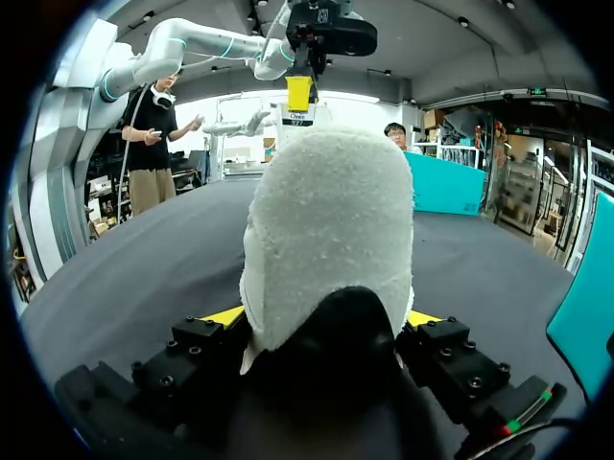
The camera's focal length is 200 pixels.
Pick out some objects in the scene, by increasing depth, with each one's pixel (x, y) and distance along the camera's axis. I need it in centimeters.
1. teal box: [439, 186], 43.1 cm
2. cardboard box: [433, 118], 358.3 cm

